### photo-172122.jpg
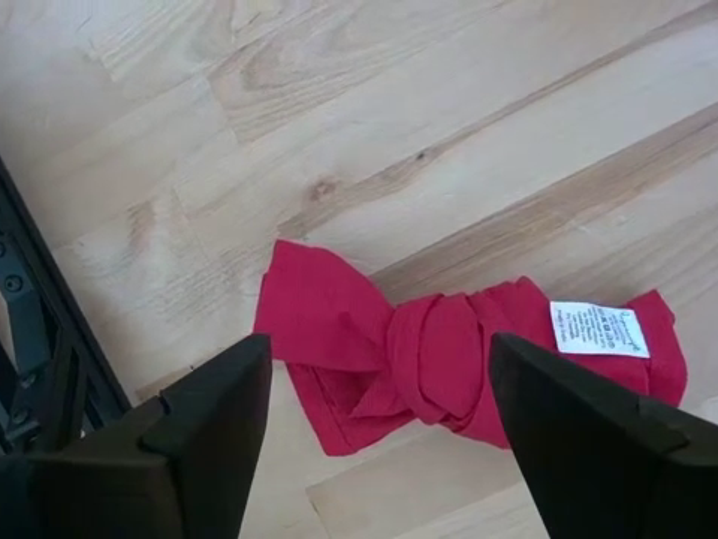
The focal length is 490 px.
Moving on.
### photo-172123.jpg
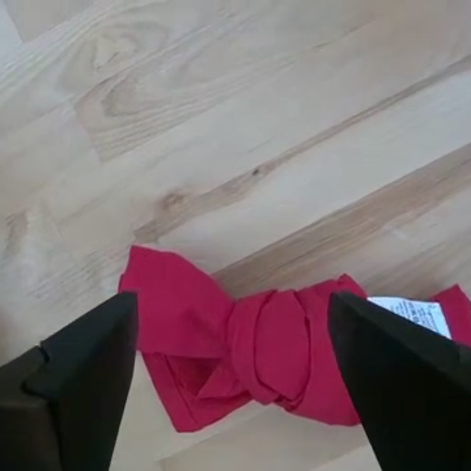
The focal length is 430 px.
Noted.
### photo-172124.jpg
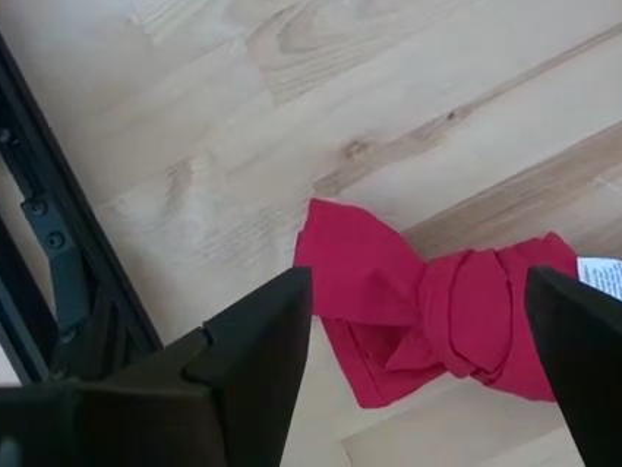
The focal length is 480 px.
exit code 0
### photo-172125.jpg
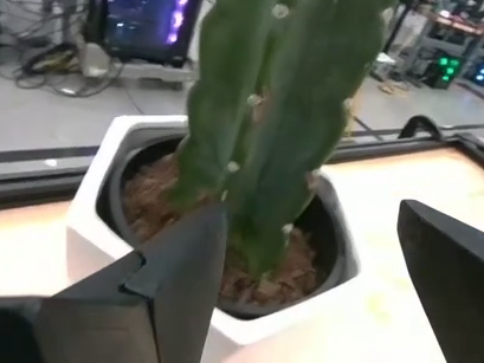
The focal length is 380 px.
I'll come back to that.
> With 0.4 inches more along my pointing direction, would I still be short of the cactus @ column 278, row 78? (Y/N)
Y
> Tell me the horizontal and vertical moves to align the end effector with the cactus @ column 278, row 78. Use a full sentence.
The planar move that aligns the end effector with the cactus @ column 278, row 78 is 0.4 inches left and 1.4 inches up.
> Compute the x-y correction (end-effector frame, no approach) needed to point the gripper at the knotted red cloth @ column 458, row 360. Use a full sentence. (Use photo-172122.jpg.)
Before approaching the knotted red cloth @ column 458, row 360, the arm must first move 1.7 inches right and 2.2 inches down.
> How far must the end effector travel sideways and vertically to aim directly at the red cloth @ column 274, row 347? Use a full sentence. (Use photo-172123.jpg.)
To point right at the red cloth @ column 274, row 347, I need to shift 1.2 inches right and 2.9 inches down.
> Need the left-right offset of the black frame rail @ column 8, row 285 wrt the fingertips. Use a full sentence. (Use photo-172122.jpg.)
Lining my fingers up with the black frame rail @ column 8, row 285 takes a sideways move of 7.4 inches left.
